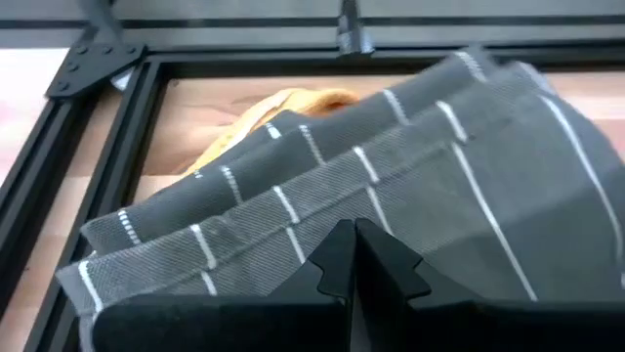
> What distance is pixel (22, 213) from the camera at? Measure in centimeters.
The depth is 20 centimeters.
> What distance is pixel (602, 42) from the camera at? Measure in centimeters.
The depth is 28 centimeters.
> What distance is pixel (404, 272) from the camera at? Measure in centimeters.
The depth is 7 centimeters.
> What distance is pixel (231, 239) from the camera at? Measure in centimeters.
The depth is 11 centimeters.
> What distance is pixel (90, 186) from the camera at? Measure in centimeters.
The depth is 21 centimeters.
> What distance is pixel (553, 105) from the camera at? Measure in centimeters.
The depth is 11 centimeters.
